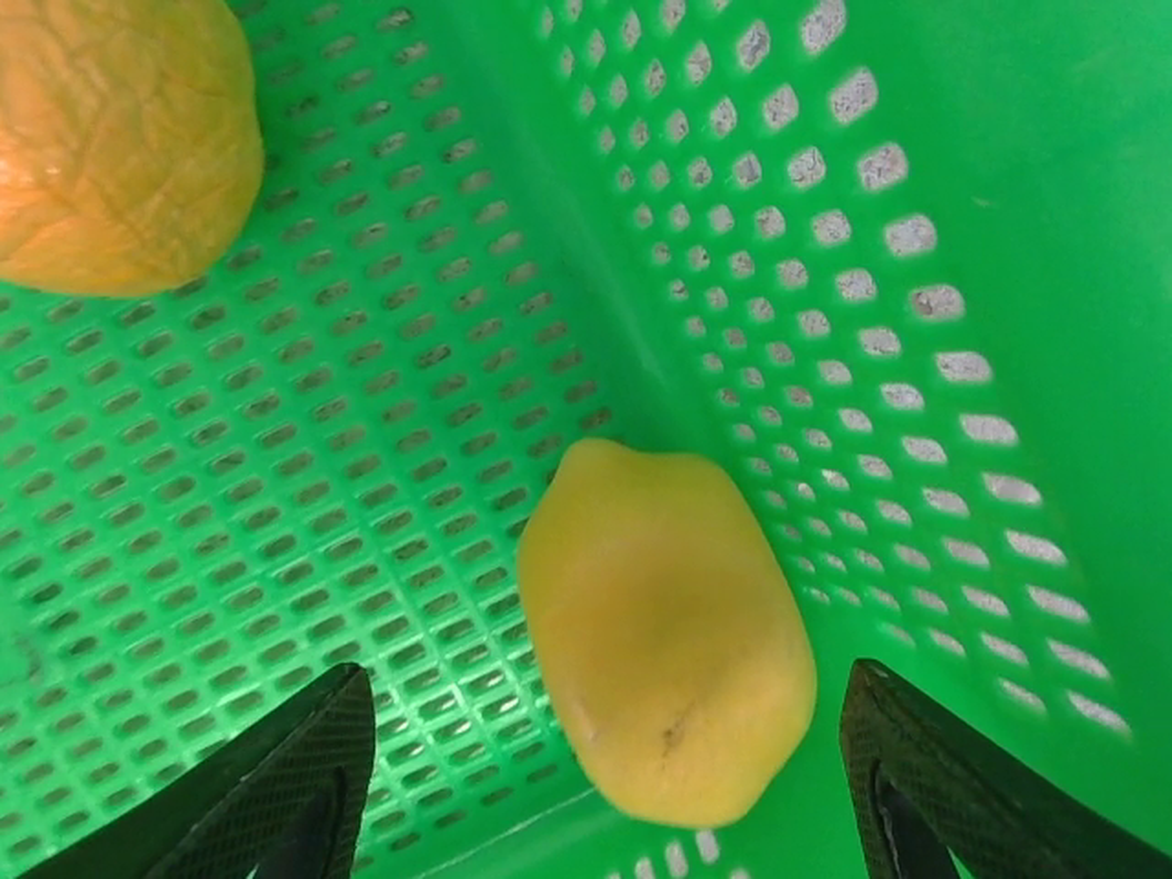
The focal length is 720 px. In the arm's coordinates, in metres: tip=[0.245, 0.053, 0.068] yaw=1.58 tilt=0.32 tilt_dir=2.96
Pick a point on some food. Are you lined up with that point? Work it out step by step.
Food: at (665, 623)
Going straight down, the gripper lands at: (599, 634)
Offset right in the picture ≈ 0.011 m
Offset up in the picture ≈ 0.002 m
Picture right, in the arm's axes = (cos(yaw), sin(yaw)) = (cos(1.58), sin(1.58)) = (-0.009, 1.000)
Picture up, in the arm's axes = (-sin(yaw), cos(yaw)) = (-1.000, -0.009)
Move = offset right × picture right + offset up × picture up = 0.011 × (-0.009, 1.000) + 0.002 × (-1.000, -0.009) = (-0.002, 0.011) m
New position = tip + move = (0.245, 0.053) + (-0.002, 0.011) = (0.243, 0.064) m
Length of the move = √((-0.002)² + 0.011²) = 0.011 m
Lined up (within 0.02 m)? 0.011 < 0.02, so yes
